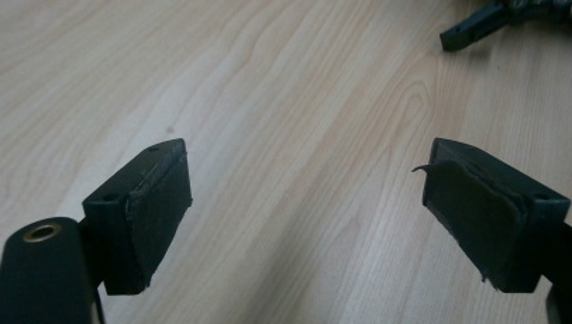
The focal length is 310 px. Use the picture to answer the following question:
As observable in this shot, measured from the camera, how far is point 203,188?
0.159 metres

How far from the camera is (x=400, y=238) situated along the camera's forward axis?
0.164 m

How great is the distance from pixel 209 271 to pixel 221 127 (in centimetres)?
8.0

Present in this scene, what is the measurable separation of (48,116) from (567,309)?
0.220 metres

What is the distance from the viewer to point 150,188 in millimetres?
77

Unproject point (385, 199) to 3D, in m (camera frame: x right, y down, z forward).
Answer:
(0.056, 0.021, 0.173)

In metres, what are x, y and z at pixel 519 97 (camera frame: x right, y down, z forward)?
(0.177, -0.049, 0.230)

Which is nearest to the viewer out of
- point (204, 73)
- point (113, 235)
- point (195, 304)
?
point (113, 235)

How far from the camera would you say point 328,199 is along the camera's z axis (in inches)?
6.59

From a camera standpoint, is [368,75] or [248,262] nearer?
[248,262]

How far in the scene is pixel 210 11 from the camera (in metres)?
0.222

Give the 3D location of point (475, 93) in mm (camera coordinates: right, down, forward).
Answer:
(140, -50, 224)

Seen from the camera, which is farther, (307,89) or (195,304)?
(307,89)

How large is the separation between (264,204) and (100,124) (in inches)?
3.94

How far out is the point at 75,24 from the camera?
0.198 m

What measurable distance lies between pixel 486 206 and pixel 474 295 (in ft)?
0.362

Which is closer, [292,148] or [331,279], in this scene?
[331,279]

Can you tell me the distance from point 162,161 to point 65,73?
5.61 inches

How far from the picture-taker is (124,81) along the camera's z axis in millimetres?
183

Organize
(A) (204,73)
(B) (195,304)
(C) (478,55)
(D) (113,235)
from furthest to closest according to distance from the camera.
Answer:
(C) (478,55) → (A) (204,73) → (B) (195,304) → (D) (113,235)

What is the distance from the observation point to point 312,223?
6.28 inches

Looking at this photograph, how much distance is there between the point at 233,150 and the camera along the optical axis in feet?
0.566

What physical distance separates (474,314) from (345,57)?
0.573 ft
